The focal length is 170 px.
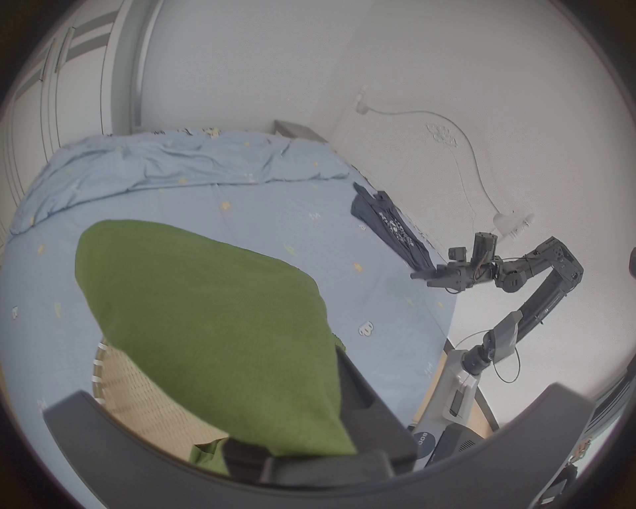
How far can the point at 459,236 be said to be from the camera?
85.6cm

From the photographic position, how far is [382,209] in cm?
88.4

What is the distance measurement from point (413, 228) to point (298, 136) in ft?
3.605

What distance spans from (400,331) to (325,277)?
28.5cm

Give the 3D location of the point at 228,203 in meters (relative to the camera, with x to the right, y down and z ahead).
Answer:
(-0.271, -0.155, 0.478)

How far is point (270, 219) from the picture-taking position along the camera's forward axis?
1.690ft

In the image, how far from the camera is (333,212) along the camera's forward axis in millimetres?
692

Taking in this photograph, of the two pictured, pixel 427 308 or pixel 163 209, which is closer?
pixel 163 209

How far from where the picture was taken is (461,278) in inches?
11.93

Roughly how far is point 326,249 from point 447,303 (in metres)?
0.643

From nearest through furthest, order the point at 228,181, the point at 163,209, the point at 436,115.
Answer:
the point at 163,209, the point at 228,181, the point at 436,115

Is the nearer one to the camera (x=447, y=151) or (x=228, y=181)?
(x=228, y=181)

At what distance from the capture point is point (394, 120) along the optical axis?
0.915 metres

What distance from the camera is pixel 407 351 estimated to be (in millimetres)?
423

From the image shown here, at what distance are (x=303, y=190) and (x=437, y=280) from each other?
597 millimetres

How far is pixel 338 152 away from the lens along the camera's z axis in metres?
1.317

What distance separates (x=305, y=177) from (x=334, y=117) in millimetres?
1049

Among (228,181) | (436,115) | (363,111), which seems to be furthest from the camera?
(363,111)

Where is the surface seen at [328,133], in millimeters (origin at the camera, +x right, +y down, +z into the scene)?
(103, -1138, 1403)

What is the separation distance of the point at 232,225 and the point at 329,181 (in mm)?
604

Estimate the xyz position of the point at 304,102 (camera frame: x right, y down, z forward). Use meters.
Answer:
(-0.121, -1.466, 1.318)

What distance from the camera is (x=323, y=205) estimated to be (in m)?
0.693

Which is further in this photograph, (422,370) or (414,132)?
(414,132)
